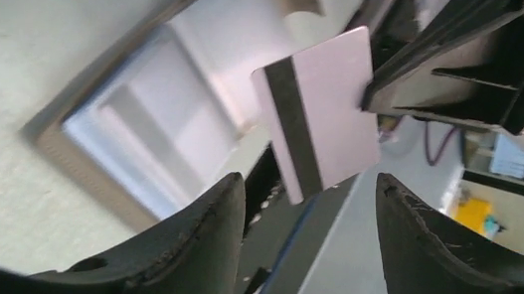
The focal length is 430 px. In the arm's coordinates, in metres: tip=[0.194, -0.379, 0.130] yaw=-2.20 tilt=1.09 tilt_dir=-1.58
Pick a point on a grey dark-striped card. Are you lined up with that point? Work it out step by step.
Grey dark-striped card: at (309, 85)
Where the gripper would land, going straight down: (117, 127)
Gap right in the image: about 0.034 m
Gap up in the image: about 0.025 m
Image right, in the arm's axes = (cos(yaw), sin(yaw)) = (cos(-2.20), sin(-2.20)) = (-0.589, -0.808)
Image up, in the arm's axes = (-sin(yaw), cos(yaw)) = (0.808, -0.589)
Move = gap right * image right + gap up * image up = 0.034 * (-0.589, -0.808) + 0.025 * (0.808, -0.589) = (0.000, -0.042) m
Goal = tip + move = (0.194, -0.379) + (0.000, -0.042) = (0.194, -0.421) m
Length of the move = sqrt(0.000^2 + (-0.042)^2) = 0.042 m
Lined up (within 0.02 m)? 0.042 >= 0.02, so no
